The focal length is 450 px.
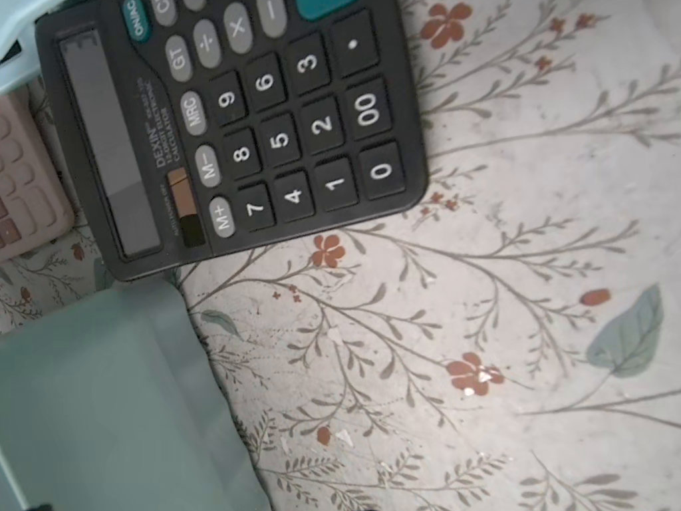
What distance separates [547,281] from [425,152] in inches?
2.47

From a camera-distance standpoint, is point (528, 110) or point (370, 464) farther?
point (370, 464)

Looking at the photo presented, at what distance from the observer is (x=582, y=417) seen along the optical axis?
0.667 feet

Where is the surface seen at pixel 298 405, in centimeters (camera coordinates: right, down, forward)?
(-2.3, 7.5, 24.1)

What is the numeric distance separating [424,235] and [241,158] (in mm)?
81

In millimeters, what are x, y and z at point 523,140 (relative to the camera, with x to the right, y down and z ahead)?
(59, -36, 183)

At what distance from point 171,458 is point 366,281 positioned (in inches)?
4.49

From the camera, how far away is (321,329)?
0.738ft

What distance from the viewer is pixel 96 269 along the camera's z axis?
0.858ft

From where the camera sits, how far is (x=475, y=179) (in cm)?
19.1

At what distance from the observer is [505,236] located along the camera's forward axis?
0.19 m

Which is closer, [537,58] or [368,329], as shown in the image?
[537,58]

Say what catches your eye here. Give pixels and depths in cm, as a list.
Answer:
- black plastic calculator (235, 88): 18.0 cm
- flowery table (552, 233): 18.9 cm

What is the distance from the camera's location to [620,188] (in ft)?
0.59

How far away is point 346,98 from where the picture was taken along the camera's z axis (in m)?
0.18

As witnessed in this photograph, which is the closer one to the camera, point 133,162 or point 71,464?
point 71,464

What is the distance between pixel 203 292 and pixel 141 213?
0.06 m

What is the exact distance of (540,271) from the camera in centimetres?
19.3
